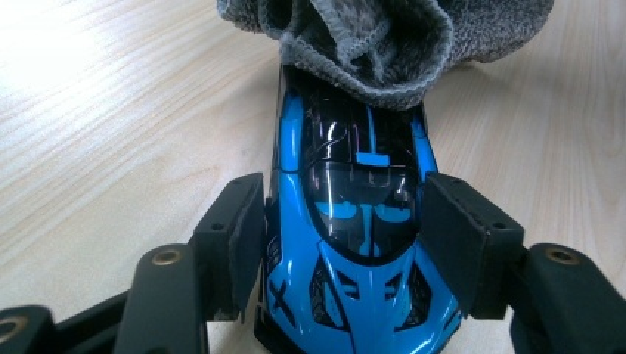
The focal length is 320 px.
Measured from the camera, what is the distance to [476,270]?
2.69 inches

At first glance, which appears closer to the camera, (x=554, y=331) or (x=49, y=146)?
(x=554, y=331)

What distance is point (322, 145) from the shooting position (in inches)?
4.45

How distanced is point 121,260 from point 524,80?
0.251 meters

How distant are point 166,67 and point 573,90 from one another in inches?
10.20

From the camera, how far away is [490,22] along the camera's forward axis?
0.134 m

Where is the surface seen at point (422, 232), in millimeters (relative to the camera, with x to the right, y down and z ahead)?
(36, 18, 105)

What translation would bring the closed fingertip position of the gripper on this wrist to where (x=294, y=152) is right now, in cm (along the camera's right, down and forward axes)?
(-1.6, -1.6, 0.2)

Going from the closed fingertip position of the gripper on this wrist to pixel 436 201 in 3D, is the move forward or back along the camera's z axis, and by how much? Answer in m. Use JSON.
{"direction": "back", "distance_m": 0.029}

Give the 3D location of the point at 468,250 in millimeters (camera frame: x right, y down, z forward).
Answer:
(34, 16, 71)

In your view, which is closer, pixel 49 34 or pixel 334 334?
pixel 334 334

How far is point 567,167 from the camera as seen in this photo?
0.574 feet

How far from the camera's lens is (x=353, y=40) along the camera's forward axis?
0.105m

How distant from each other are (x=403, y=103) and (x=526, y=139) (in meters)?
0.114

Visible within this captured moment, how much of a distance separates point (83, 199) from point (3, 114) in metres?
0.056

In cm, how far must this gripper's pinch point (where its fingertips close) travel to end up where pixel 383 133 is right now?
2.8

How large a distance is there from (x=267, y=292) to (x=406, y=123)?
0.081m

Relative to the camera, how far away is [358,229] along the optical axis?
10.5 cm

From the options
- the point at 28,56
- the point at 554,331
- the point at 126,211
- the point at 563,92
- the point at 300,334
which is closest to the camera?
the point at 554,331

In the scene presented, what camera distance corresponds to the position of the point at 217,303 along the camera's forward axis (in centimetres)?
6.7

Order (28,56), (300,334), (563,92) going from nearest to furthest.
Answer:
(300,334) < (28,56) < (563,92)

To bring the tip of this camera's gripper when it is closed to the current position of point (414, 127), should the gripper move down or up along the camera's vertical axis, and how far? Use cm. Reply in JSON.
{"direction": "up", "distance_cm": 2.8}

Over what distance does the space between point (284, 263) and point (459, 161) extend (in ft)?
0.368

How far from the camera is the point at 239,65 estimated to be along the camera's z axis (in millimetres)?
172

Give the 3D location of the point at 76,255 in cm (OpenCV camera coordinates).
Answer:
(-8.1, 2.7, 10.8)

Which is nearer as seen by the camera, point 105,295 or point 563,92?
point 105,295

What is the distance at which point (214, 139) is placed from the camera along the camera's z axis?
14.4cm
